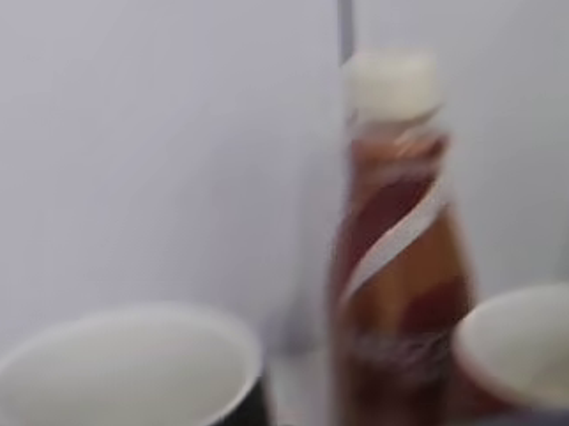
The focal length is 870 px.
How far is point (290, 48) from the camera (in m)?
0.371
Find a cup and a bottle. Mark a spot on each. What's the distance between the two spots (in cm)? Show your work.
Cup: pixel (126, 414), depth ≈ 28.6 cm
Bottle: pixel (398, 274), depth ≈ 30.6 cm
Offset across the image ≈ 10.3 cm
Depth offset = 30.6 - 28.6 = 2.0 cm
Distance = √(offset across the image² + depth offset²) = √(10.3² + 2.0²) = 10.5 cm
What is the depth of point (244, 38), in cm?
36.5
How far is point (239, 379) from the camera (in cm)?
25.8
